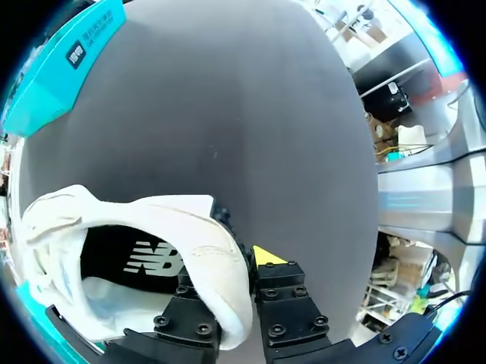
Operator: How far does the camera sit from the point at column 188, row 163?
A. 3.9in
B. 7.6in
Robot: B. 7.6in
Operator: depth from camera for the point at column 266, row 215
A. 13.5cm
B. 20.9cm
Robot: B. 20.9cm
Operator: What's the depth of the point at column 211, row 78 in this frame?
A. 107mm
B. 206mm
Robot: B. 206mm
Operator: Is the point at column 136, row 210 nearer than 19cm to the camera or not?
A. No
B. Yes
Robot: B. Yes
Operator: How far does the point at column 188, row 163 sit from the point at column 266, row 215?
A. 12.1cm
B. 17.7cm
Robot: A. 12.1cm
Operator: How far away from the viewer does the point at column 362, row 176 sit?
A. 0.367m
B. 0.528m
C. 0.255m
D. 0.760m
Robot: C. 0.255m
